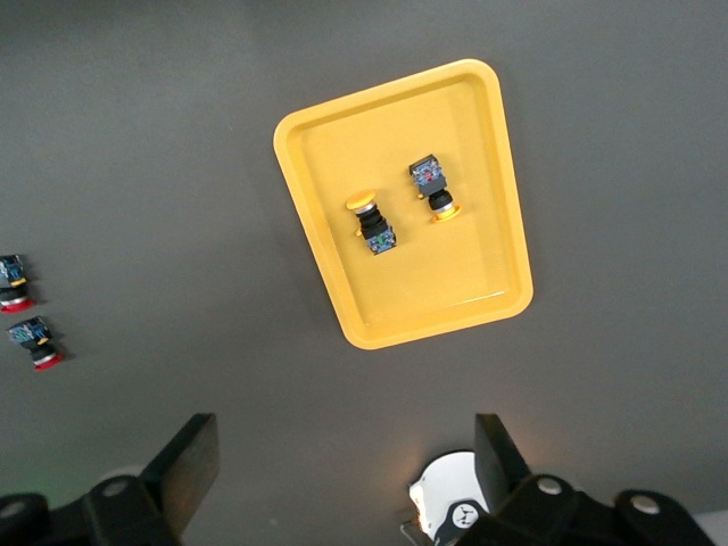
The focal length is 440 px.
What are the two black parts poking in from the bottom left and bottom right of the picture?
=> Gripper fingers
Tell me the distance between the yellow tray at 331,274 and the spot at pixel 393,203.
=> ~4.9 inches.
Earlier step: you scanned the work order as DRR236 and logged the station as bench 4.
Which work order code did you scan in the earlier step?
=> The work order code you scanned was DRR236.
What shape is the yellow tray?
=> Rectangle with rounded corners
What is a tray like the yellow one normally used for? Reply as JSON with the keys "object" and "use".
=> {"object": "yellow tray", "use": "holding or carrying small items"}
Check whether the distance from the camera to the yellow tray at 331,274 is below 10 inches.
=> No.
